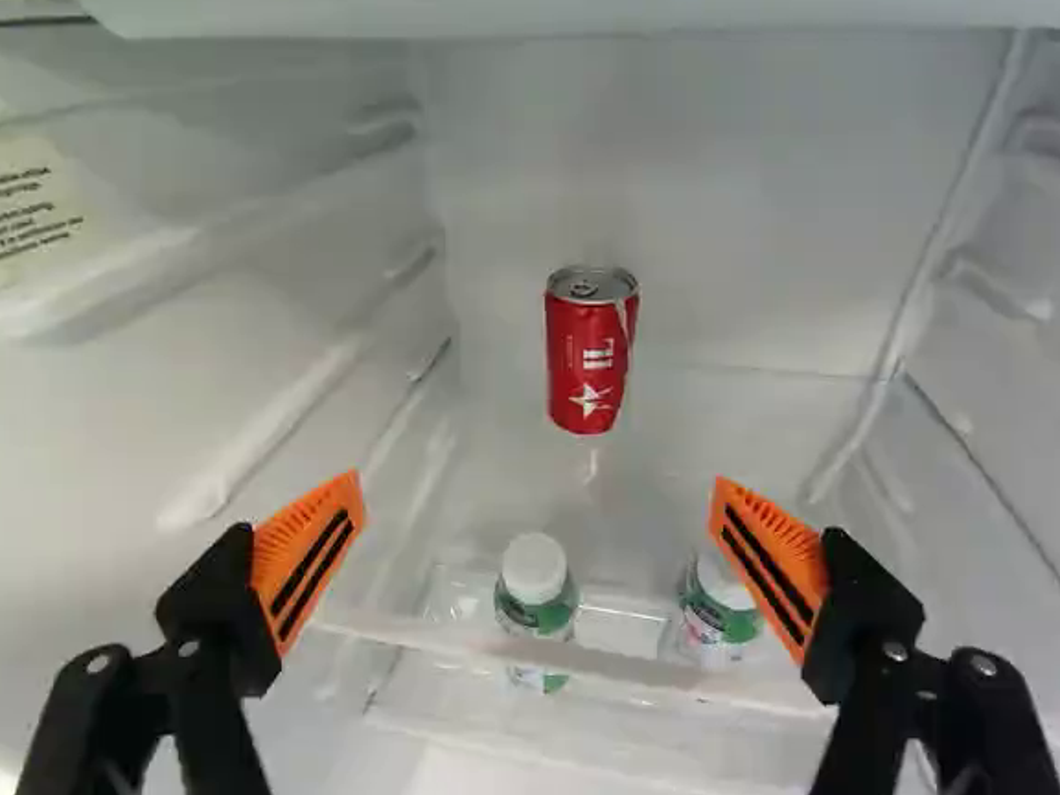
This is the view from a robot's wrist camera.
**If the camera pans left, will the fridge near (x=297, y=177) drift toward the middle of the frame?**
yes

**Should the operator aim the camera further right or left to frame the small bottle near (x=718, y=622) in the middle?**
right

**Looking at this photo's reflection in a mirror, which side of the picture is the fridge near (x=297, y=177) on, left or right?**
right

